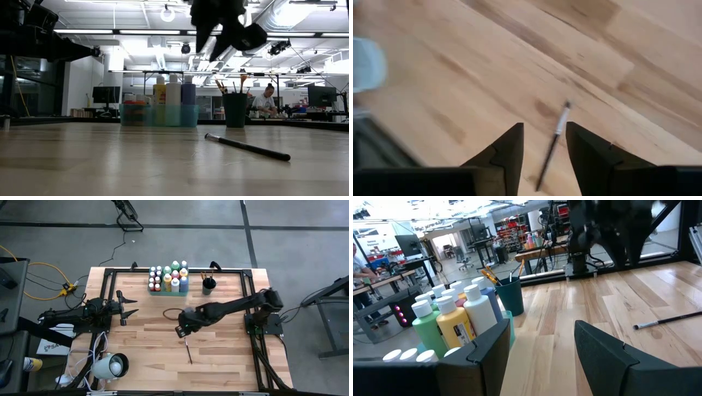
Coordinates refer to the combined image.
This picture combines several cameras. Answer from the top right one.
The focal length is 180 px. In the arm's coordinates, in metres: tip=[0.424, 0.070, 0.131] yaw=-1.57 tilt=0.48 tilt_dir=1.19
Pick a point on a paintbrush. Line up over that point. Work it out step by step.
Paintbrush: pixel (552, 146)
Going straight down, the gripper lands at: (584, 95)
Offset right in the image ≈ -0.040 m
Offset up in the image ≈ -0.077 m
Image right, in the arm's axes = (cos(yaw), sin(yaw)) = (cos(-1.57), sin(-1.57)) = (0.001, -1.000)
Image up, in the arm's axes = (-sin(yaw), cos(yaw)) = (1.000, 0.001)
Move = offset right * image right + offset up * image up = -0.040 * (0.001, -1.000) + (-0.077) * (1.000, 0.001) = (-0.077, 0.040) m
New position = tip + move = (0.424, 0.070) + (-0.077, 0.040) = (0.347, 0.110) m
Distance to move = sqrt((-0.077)^2 + 0.040^2) = 0.087 m
Already lined up (within 0.02 m)? 0.087 >= 0.02, so no
